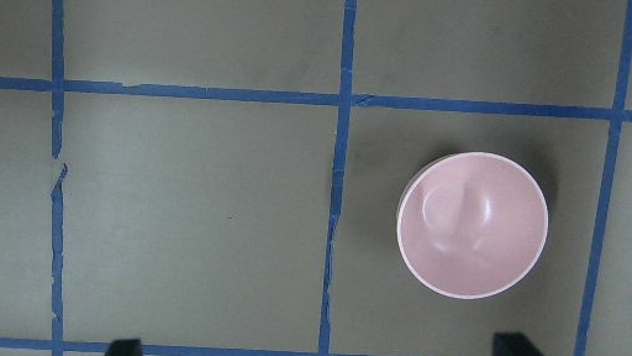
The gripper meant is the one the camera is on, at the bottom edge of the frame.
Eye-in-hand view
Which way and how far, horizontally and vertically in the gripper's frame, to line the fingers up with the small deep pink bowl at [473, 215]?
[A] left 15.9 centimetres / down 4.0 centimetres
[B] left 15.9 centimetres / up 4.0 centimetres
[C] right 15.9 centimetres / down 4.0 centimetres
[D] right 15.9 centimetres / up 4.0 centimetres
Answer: C
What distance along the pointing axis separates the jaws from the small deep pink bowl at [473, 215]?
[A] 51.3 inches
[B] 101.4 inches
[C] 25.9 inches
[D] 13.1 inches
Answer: D
